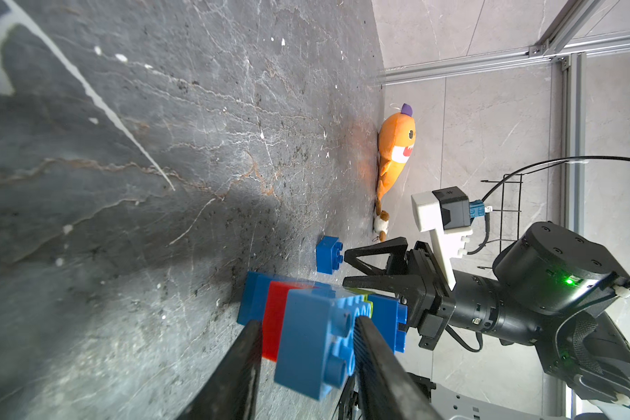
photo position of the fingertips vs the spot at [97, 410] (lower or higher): higher
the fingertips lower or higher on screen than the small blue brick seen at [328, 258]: lower
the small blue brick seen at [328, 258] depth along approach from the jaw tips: 15 centimetres
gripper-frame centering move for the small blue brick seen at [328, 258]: right 2 centimetres / down 9 centimetres
